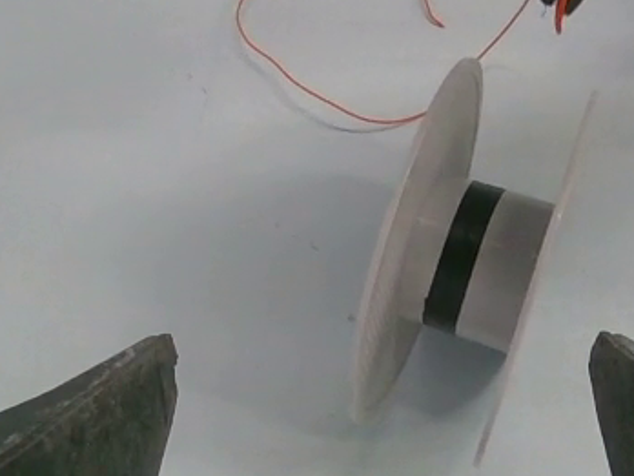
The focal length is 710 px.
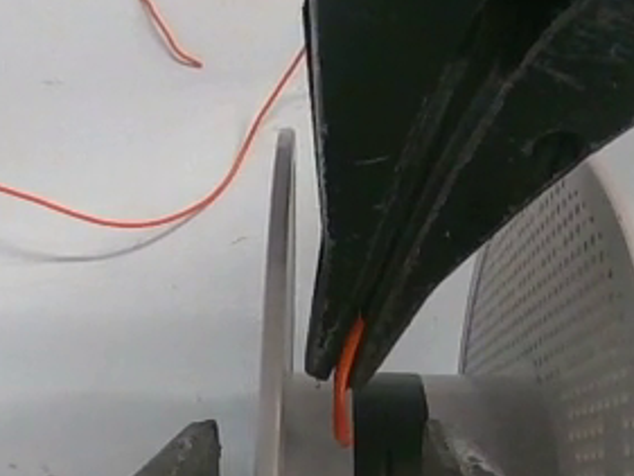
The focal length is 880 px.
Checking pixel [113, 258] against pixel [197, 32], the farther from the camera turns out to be pixel [197, 32].
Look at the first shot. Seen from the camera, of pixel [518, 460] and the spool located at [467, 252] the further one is pixel [518, 460].
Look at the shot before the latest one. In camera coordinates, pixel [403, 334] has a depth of 0.376 meters.
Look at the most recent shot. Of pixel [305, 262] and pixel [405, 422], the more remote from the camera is pixel [305, 262].
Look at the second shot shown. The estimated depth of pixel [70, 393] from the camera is 0.339 meters.
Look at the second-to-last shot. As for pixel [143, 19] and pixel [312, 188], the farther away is pixel [143, 19].
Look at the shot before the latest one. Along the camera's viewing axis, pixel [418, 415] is 0.450 meters out.
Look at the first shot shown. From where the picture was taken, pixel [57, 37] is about 0.609 meters away.
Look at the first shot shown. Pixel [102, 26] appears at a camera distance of 0.603 meters.
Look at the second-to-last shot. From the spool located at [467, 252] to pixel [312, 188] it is 0.201 meters.
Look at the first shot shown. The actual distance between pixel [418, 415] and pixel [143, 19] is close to 0.383 meters.
